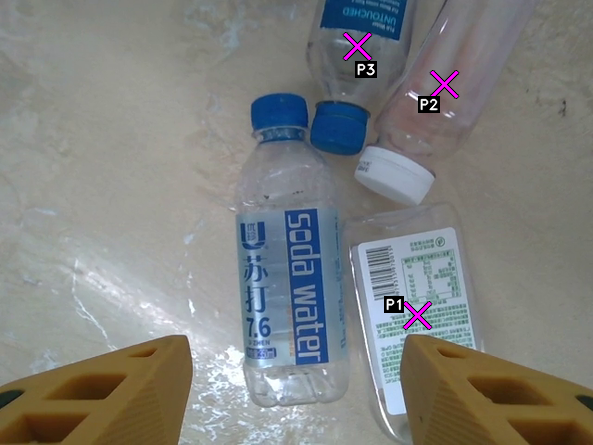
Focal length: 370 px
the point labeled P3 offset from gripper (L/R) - 0.03 m right
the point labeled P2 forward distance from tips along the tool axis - 0.12 m
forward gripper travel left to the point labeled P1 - 0.08 m
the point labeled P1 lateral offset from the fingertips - 0.06 m right
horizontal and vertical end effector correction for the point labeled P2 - 0.07 m right, 0.05 m up
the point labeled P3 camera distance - 0.18 m
